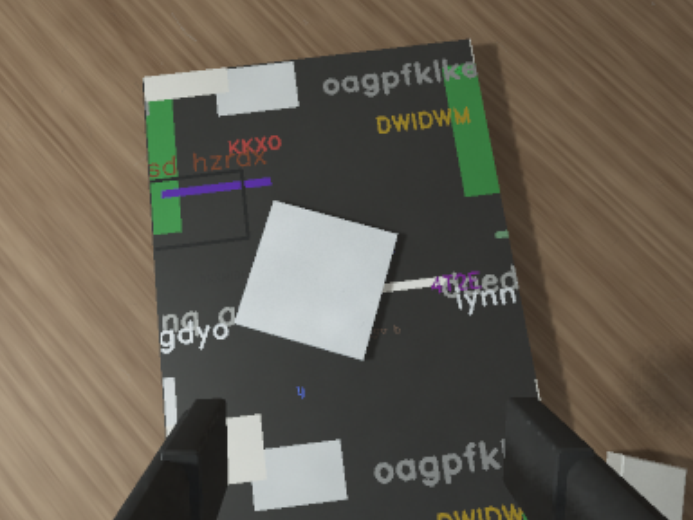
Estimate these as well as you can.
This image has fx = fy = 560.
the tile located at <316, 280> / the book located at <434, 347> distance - 5.6 cm
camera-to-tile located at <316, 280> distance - 23.3 cm
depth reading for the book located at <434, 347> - 23.2 cm
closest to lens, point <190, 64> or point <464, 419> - Point <464, 419>
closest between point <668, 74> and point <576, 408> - Point <576, 408>
